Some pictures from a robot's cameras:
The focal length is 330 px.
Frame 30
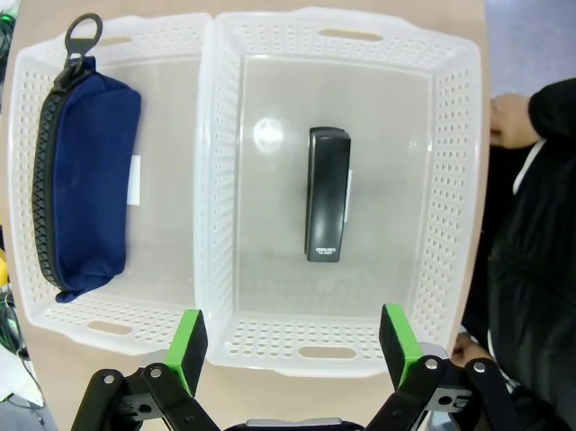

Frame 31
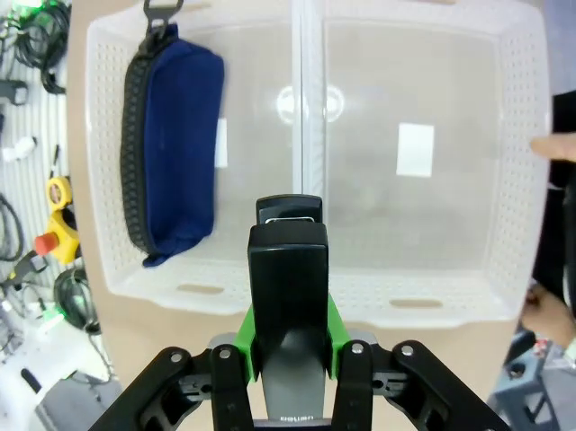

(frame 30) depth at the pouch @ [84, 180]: 10 inches
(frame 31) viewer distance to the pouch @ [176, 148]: 11 inches
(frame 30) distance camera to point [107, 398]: 3 inches
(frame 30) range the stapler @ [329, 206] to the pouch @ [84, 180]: 9 inches
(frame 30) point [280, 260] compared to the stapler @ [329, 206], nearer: the stapler @ [329, 206]
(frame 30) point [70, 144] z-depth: 9 inches
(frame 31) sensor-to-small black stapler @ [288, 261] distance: 4 inches
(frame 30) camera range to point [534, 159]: 13 inches
